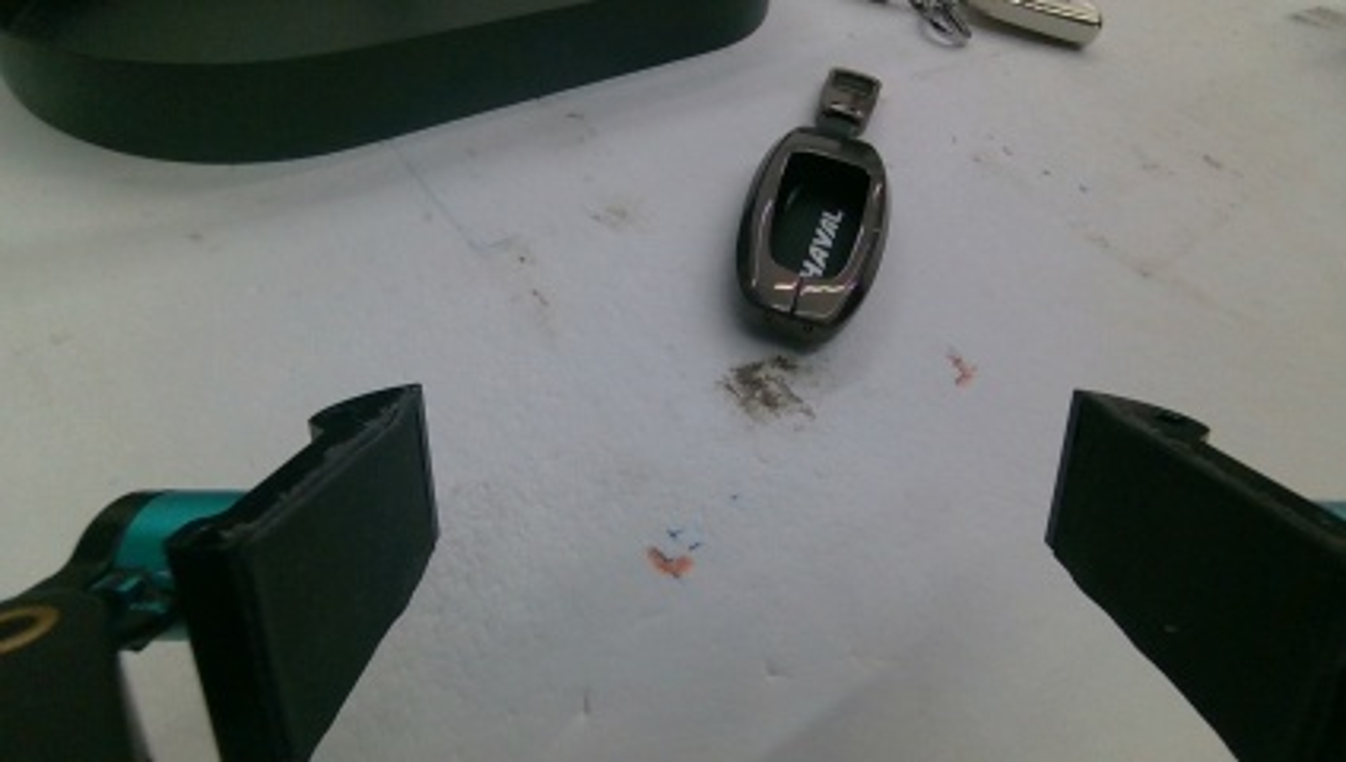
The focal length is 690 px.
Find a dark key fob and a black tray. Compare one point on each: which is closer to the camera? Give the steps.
Dark key fob: at (814, 214), depth ≈ 20.4 cm
Black tray: at (188, 80), depth ≈ 18.1 cm
Depths: 18.1 < 20.4
Answer: black tray
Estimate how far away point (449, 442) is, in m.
0.154
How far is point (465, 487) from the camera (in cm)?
14.8
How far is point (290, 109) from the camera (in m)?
0.195
